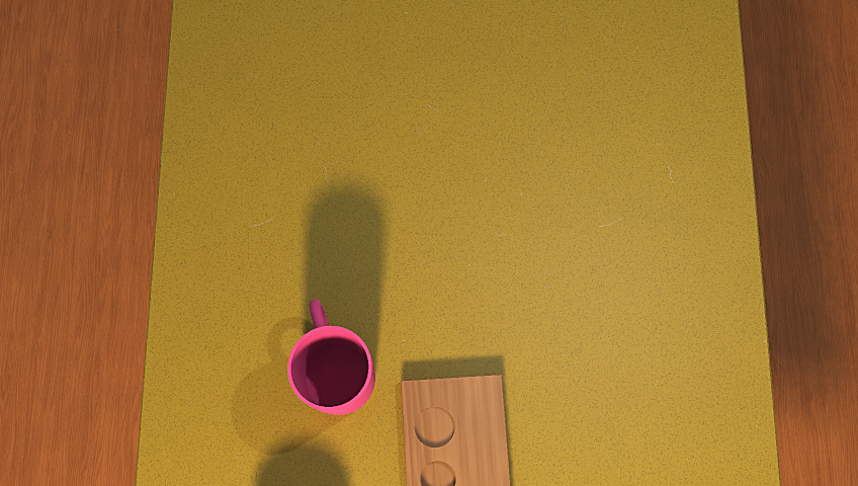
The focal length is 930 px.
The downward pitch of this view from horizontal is 76°.
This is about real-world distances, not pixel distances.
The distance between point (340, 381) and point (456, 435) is 12 cm.
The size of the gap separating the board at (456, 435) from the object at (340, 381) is 2 cm.
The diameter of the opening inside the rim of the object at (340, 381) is 7 cm.
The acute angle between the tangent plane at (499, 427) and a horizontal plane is 0°.
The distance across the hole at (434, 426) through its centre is 4 cm.
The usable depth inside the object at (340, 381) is 8 cm.
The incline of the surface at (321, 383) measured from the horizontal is 0°.
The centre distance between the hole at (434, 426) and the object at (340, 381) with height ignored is 10 cm.
